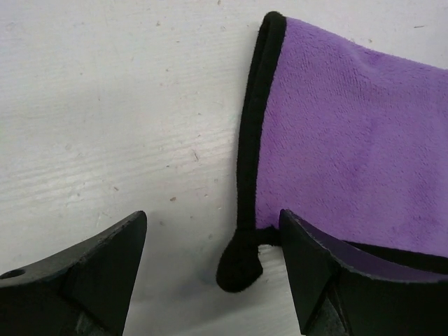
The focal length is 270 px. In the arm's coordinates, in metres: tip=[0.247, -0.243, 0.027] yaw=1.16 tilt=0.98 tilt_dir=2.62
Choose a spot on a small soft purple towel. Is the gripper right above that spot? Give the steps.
Small soft purple towel: pixel (347, 147)
Where the gripper would land: (209, 214)
Gap right in the picture ≈ 0.091 m
Gap up in the picture ≈ 0.043 m
Picture right, in the arm's axes = (cos(yaw), sin(yaw)) = (cos(1.16), sin(1.16)) = (0.399, 0.917)
Picture up, in the arm's axes = (-sin(yaw), cos(yaw)) = (-0.917, 0.399)
Move = gap right × picture right + gap up × picture up = 0.091 × (0.399, 0.917) + 0.043 × (-0.917, 0.399) = (-0.003, 0.101) m
New position = tip + move = (0.247, -0.243) + (-0.003, 0.101) = (0.244, -0.142) m
Distance to move = √((-0.003)² + 0.101²) = 0.101 m
Lined up (within 0.02 m)? 0.101 ≥ 0.02, so no
